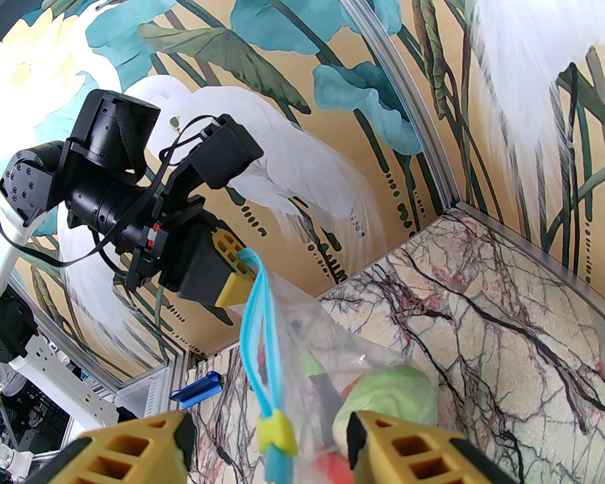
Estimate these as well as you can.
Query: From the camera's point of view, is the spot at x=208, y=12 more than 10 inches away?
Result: yep
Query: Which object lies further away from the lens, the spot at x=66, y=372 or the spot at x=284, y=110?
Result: spot at x=284, y=110
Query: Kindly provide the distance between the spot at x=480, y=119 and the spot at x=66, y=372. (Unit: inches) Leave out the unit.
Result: 29.4
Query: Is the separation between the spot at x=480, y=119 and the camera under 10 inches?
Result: nope
